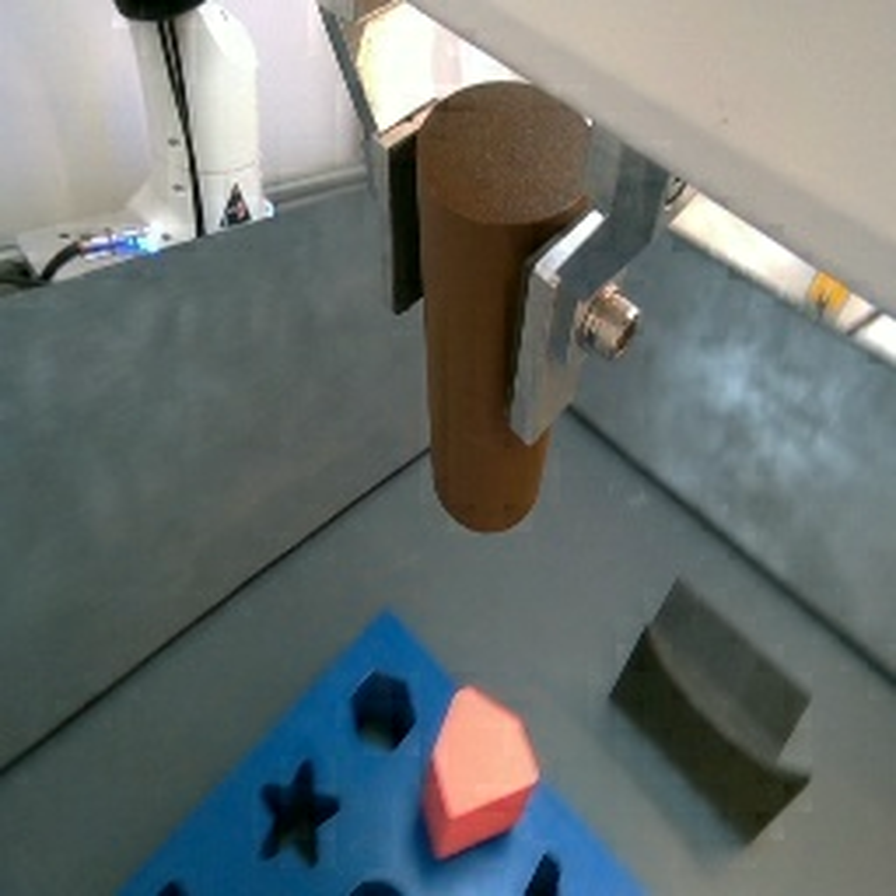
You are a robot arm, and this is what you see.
the red-and-white pentagonal peg at 484,771 span across: 2.0 inches
